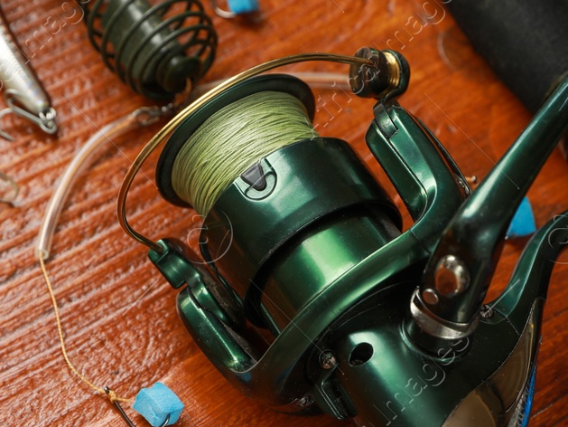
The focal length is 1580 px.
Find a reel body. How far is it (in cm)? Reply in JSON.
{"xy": [380, 279], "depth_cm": 37.8}
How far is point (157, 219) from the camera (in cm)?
45.7
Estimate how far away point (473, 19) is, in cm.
47.8
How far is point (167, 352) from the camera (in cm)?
44.2
